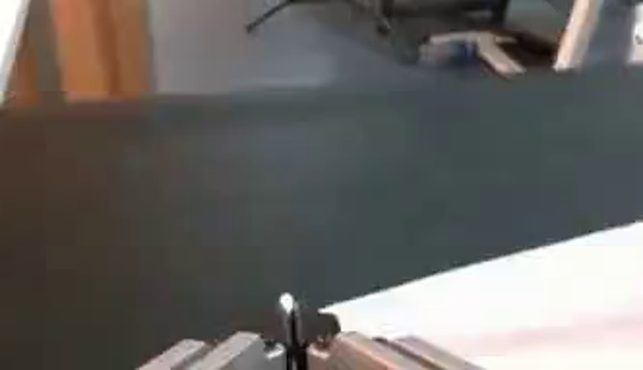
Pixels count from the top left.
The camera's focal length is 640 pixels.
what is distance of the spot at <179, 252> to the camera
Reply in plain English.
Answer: Close to 382 mm.
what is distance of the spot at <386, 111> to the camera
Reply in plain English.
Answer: Close to 522 mm.
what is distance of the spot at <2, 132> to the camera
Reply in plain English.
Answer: Close to 457 mm.
